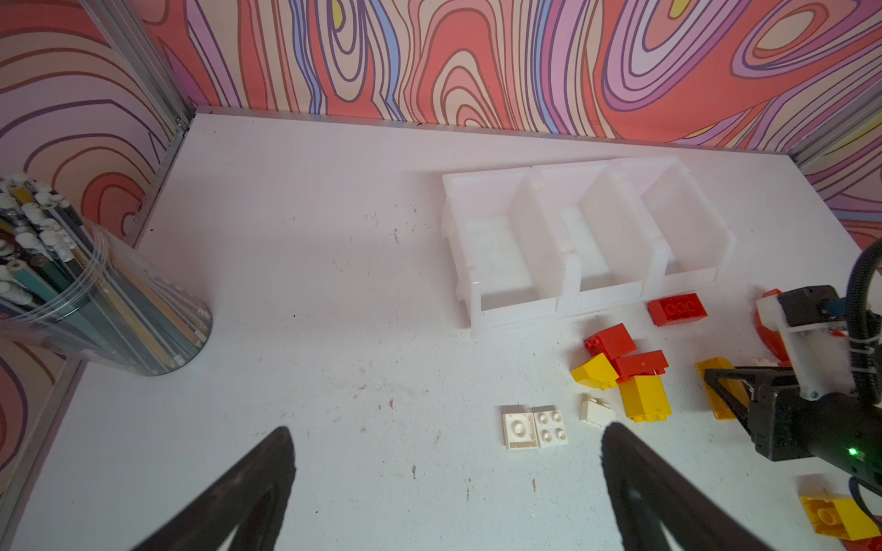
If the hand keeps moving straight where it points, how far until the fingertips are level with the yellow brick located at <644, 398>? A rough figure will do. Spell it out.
Eighteen centimetres
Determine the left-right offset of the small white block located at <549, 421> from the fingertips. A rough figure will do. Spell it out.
Right by twelve centimetres
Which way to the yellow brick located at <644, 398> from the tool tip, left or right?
Right
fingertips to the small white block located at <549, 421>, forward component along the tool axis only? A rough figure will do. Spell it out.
Seventeen centimetres
